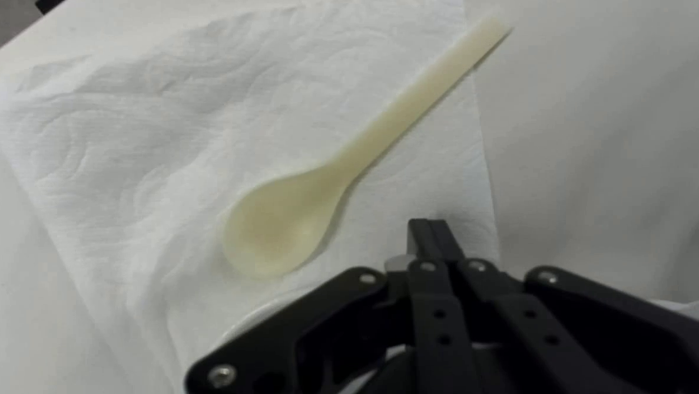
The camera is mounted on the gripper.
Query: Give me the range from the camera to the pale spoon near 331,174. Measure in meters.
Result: Maybe 0.18 meters.
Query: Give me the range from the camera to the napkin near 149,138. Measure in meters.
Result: Maybe 0.16 meters.
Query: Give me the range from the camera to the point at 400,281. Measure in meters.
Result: Maybe 0.13 meters.
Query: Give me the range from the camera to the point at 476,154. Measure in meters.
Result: Maybe 0.18 meters.
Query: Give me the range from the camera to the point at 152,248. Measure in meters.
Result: Maybe 0.18 meters.
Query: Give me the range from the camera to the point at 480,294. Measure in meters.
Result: Maybe 0.11 meters.
